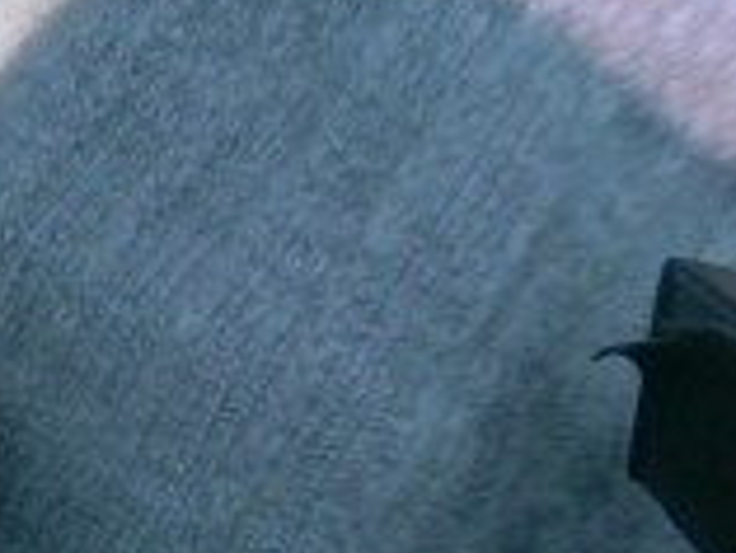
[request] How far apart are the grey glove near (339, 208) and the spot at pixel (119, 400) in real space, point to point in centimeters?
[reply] Approximately 3.4 centimetres.
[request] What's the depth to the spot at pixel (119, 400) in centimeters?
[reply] Around 10.3 centimetres.
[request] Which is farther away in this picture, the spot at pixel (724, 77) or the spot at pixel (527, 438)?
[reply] My answer is the spot at pixel (724, 77).
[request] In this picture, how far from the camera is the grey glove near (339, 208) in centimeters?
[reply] About 11.8 centimetres.
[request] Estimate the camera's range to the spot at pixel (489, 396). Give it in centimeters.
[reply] Approximately 11.2 centimetres.
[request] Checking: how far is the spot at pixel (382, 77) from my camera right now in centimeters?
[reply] 12.8 centimetres, roughly.
